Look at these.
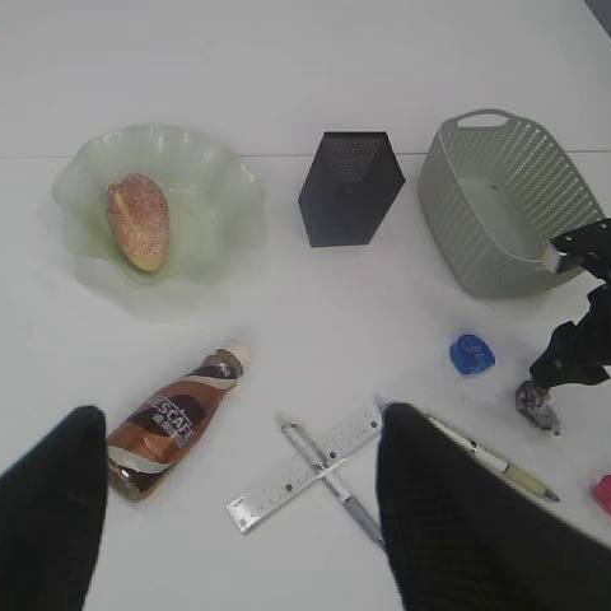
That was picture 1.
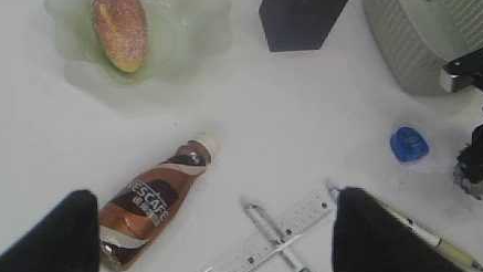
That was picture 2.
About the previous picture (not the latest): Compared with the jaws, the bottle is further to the left in the image.
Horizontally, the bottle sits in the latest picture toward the left.
